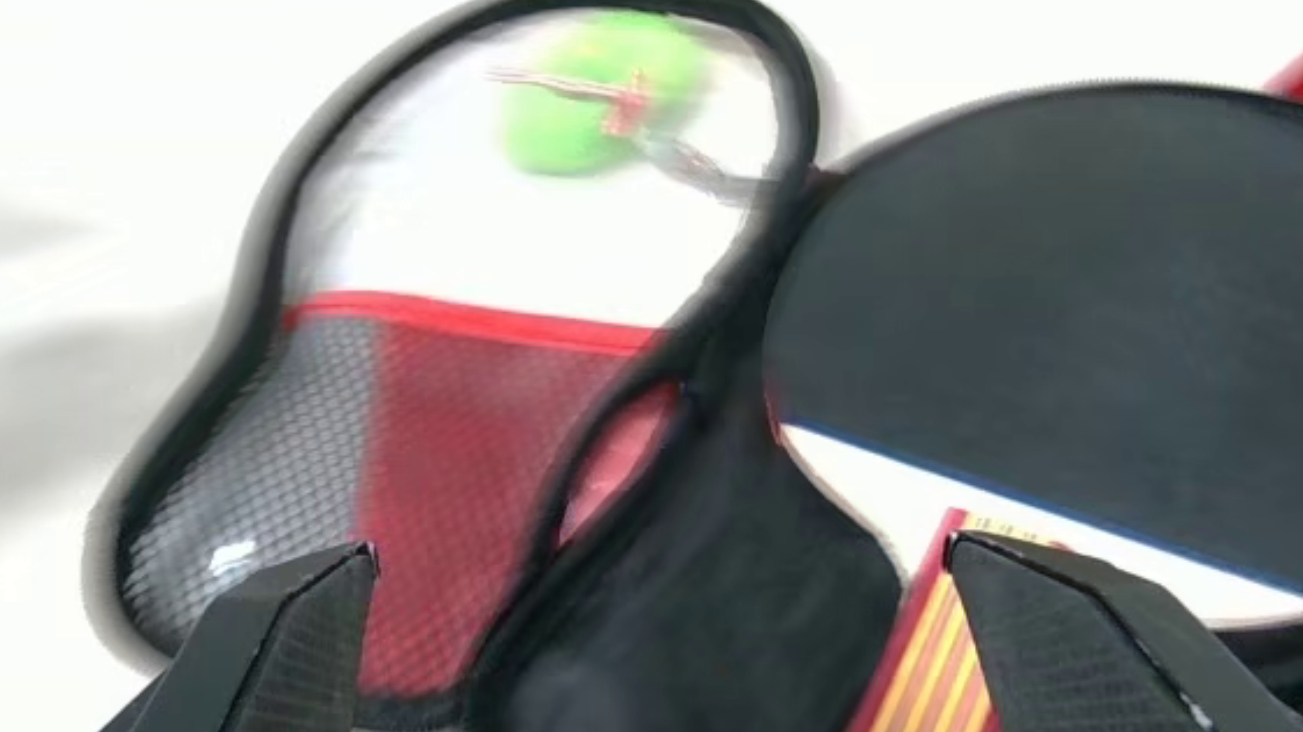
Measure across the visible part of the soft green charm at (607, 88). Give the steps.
Actual size ≈ 7.1 cm
Endpoints: (509, 151), (691, 36)
Size in the image = √((691 − 509)² + (151 − 36)²) = 215 px
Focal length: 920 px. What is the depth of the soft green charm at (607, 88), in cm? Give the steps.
Distance from the camera = focal length × actual size ÷ size in the image = 920 × 7.1 ÷ 215 = 30.4 cm
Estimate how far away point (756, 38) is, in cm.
28.4
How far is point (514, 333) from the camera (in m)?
0.246
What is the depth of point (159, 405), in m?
0.258
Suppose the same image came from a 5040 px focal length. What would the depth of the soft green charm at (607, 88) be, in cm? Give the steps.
Distance from the camera = focal length × actual size ÷ size in the image = 5040 × 7.1 ÷ 215 = 166.4 cm
